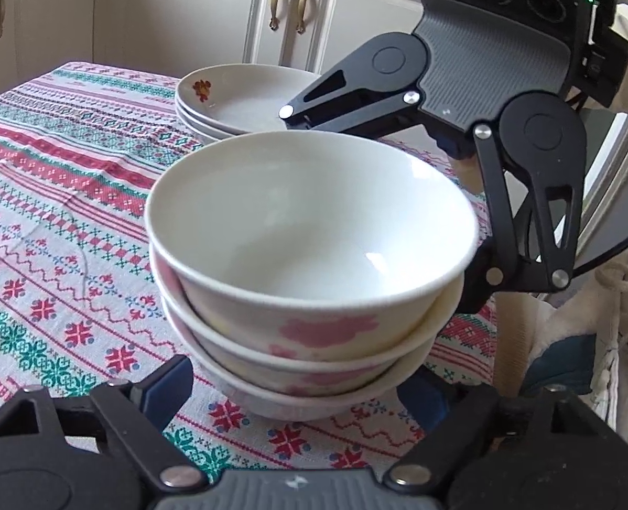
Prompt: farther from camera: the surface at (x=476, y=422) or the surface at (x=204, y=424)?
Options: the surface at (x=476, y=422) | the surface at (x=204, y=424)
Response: the surface at (x=204, y=424)

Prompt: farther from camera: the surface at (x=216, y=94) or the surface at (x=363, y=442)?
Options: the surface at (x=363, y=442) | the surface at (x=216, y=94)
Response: the surface at (x=216, y=94)

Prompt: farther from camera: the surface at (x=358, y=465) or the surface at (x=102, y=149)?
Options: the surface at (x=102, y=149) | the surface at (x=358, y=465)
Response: the surface at (x=102, y=149)

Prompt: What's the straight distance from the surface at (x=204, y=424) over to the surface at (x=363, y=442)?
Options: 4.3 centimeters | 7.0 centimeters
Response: 7.0 centimeters

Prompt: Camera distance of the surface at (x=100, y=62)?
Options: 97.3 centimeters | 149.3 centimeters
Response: 97.3 centimeters

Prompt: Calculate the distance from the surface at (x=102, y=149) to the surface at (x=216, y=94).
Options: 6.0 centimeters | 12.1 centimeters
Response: 12.1 centimeters

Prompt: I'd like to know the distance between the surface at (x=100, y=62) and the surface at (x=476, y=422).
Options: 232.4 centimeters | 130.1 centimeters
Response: 130.1 centimeters

